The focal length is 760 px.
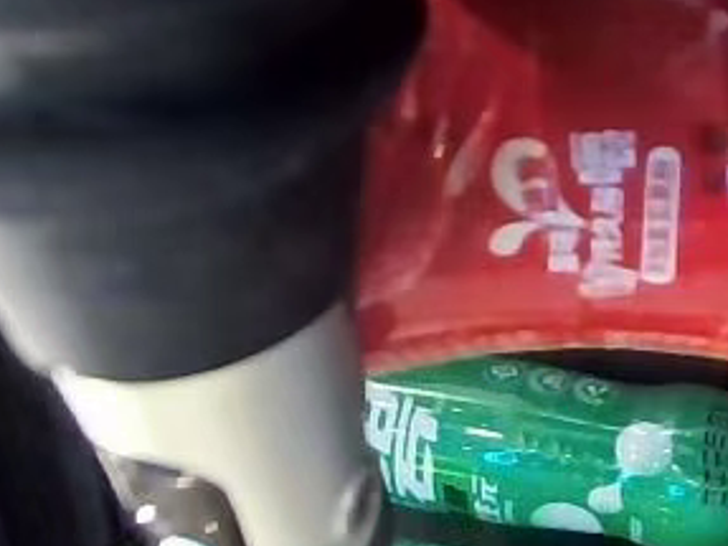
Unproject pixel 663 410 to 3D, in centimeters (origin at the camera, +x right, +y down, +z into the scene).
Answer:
(9.5, 4.4, 23.6)

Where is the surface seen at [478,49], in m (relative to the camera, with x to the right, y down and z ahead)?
(0.012, -0.024, 0.078)

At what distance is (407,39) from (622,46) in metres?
0.03

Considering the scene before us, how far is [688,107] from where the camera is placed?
0.247ft

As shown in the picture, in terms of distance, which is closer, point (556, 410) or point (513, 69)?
point (513, 69)

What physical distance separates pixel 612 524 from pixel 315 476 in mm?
185

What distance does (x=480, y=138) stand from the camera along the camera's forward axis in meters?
0.08

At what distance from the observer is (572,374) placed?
257mm

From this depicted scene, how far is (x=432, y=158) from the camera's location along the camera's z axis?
0.263 ft

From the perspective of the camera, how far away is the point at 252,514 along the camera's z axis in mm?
83

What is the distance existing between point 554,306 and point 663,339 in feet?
0.05

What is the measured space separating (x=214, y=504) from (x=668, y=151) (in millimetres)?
58

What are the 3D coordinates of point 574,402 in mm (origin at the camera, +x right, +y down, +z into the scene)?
(69, 42, 247)

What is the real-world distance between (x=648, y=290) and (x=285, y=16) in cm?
5.0

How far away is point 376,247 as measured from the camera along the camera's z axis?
8.3cm

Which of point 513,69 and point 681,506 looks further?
point 681,506

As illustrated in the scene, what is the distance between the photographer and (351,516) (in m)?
0.09

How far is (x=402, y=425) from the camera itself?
0.27 metres

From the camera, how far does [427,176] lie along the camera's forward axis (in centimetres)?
8.1

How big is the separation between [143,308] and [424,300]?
0.03 metres

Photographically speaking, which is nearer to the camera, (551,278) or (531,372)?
(551,278)
